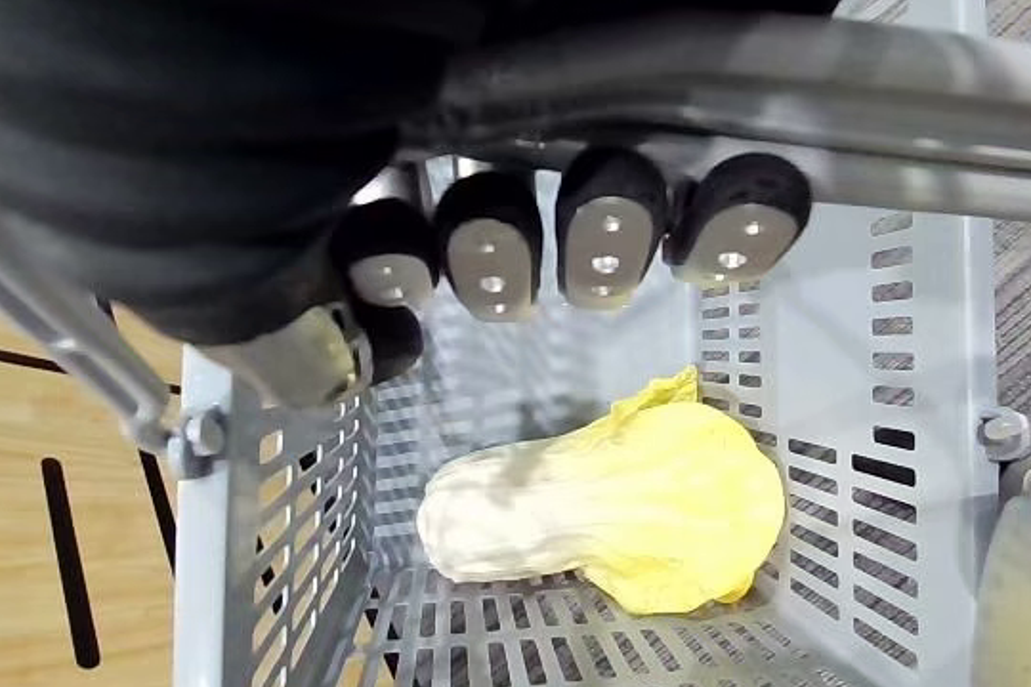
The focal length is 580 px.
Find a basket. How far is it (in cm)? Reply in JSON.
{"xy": [321, 640], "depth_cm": 24.1}
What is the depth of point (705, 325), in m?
0.346
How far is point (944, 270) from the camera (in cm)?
18.5
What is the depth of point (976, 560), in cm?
16.6
